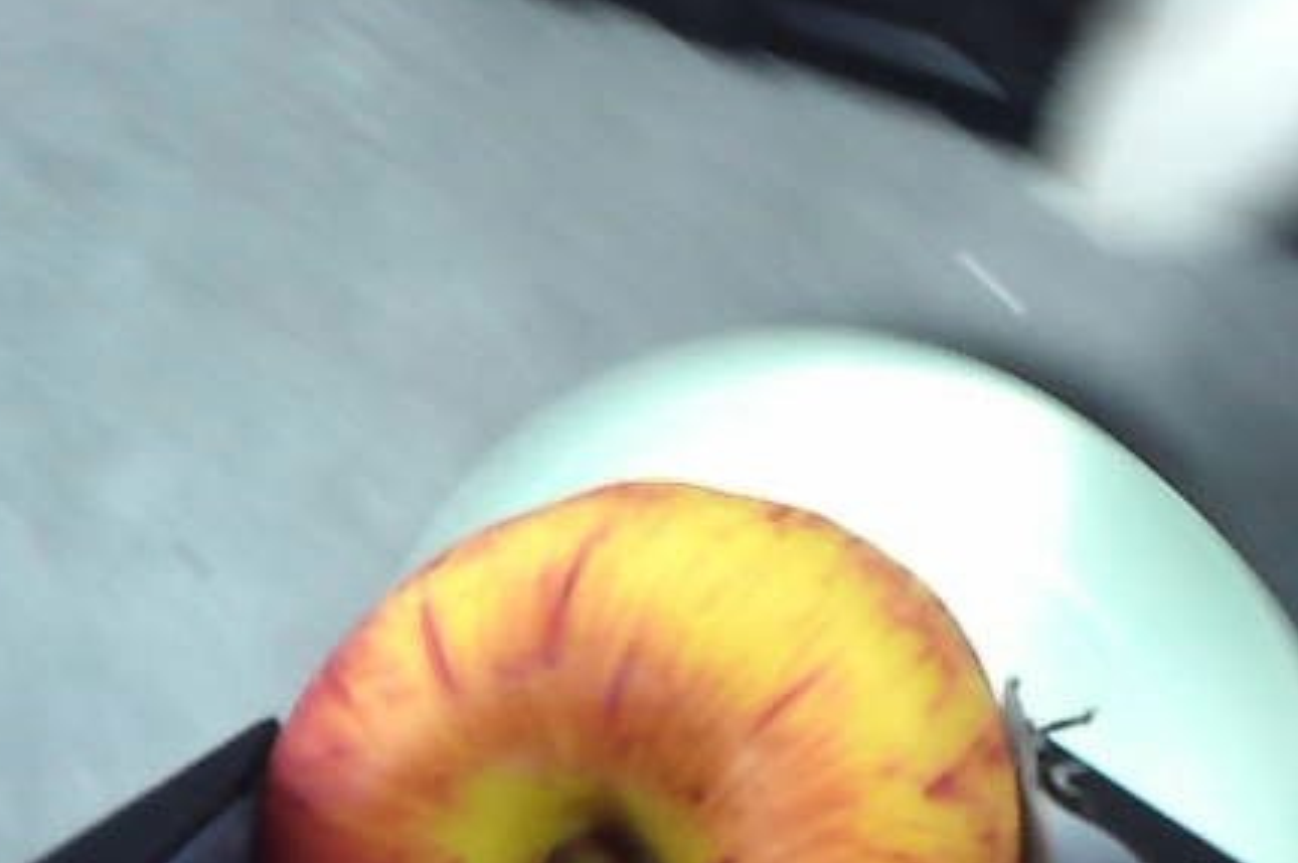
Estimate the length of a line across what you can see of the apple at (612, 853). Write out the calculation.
Physical size ≈ 6.2 cm
Endpoints: (264, 853), (1018, 853)
Size in the image = 1018 − 264 = 754 px
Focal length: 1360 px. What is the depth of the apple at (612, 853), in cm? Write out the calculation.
Depth = focal length × physical size / size in the image = 1360 × 6.2 / 754 = 11.2 cm
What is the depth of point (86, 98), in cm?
41.2
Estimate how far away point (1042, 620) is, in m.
0.284
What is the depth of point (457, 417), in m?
0.345
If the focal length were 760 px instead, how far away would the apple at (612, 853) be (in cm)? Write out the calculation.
Depth = focal length × physical size / size in the image = 760 × 6.2 / 754 = 6.2 cm
